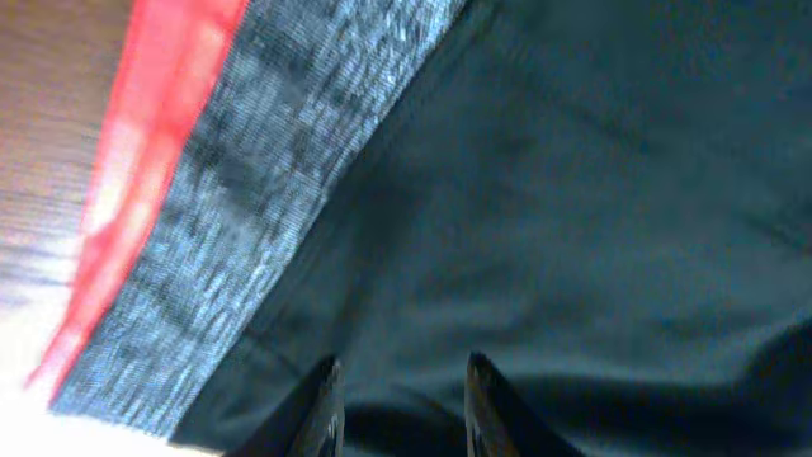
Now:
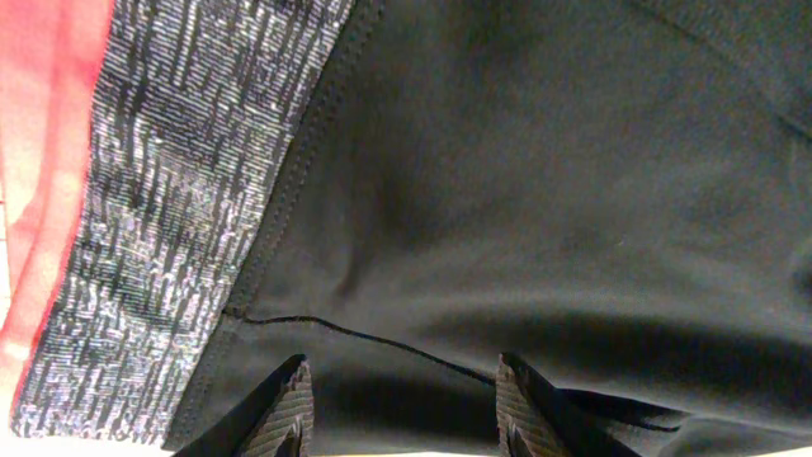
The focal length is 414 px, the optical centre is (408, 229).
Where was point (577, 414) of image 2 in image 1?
on the gripper
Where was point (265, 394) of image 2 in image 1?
on the gripper
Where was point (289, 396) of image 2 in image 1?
on the gripper
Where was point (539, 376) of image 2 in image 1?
on the gripper
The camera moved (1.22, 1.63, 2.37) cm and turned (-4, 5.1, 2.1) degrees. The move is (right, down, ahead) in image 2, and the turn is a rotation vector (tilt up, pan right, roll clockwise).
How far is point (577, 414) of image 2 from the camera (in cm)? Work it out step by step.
Match in image 1: it moves with the camera, so can't triangulate
Depth by eye ≈ 6.6 cm
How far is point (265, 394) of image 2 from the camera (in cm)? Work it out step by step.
Match in image 1: it moves with the camera, so can't triangulate
Depth by eye ≈ 7.3 cm
